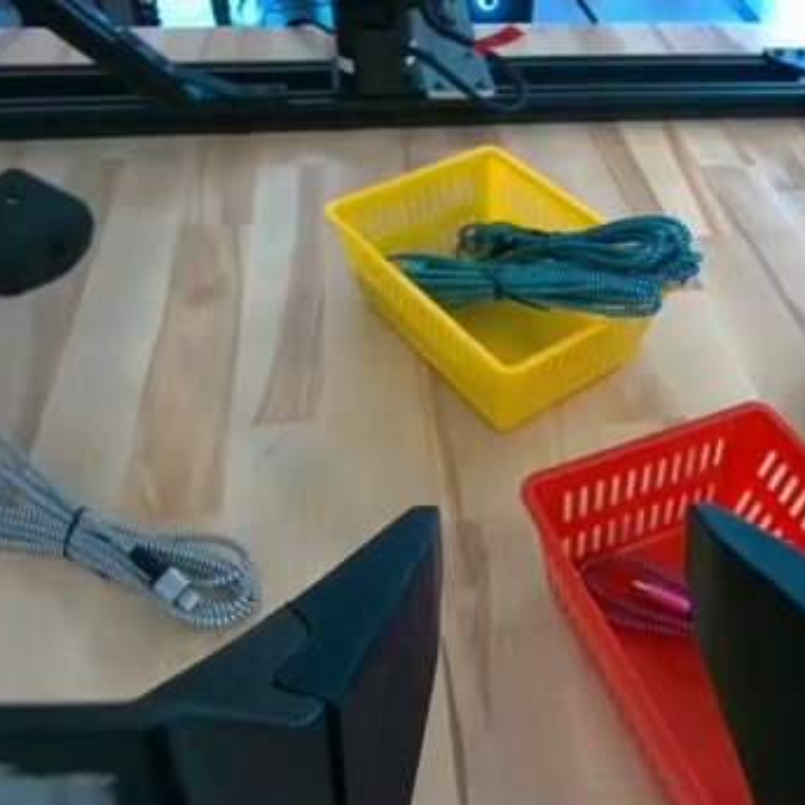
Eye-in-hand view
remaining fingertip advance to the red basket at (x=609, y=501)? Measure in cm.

around 17.1 cm

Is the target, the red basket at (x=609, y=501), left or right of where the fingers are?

right

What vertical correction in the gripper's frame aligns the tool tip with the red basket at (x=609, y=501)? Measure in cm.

8.0 cm down

